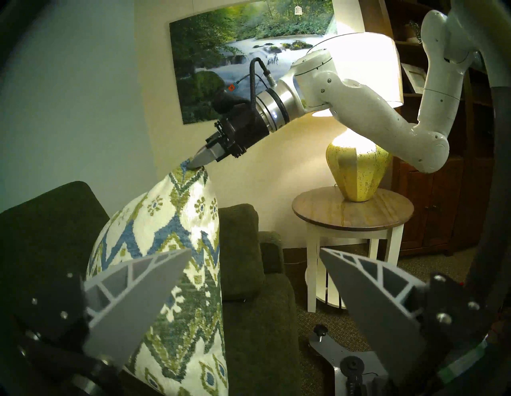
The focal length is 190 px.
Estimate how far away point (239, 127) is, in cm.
33.4
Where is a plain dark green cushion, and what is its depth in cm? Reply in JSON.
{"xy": [242, 279], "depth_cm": 50.8}
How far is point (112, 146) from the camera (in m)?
1.152
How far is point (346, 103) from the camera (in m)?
0.324
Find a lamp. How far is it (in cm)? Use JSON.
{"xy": [366, 58], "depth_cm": 63.1}
